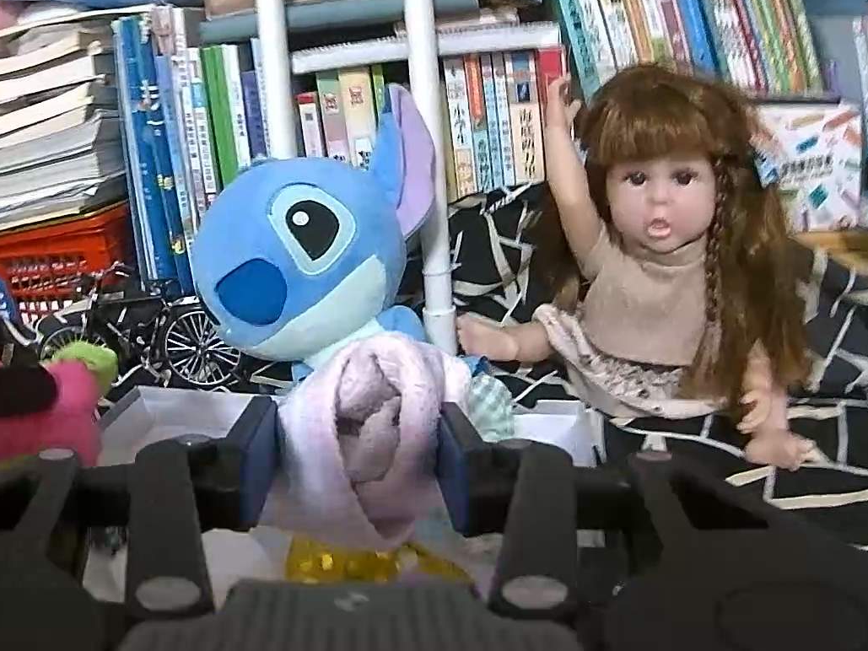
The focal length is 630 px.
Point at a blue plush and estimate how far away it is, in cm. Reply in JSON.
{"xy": [294, 264], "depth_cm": 35.6}
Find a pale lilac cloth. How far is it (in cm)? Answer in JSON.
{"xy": [361, 442], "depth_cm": 12.9}
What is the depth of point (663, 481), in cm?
7.7
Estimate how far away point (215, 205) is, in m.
0.398
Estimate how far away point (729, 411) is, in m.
0.329
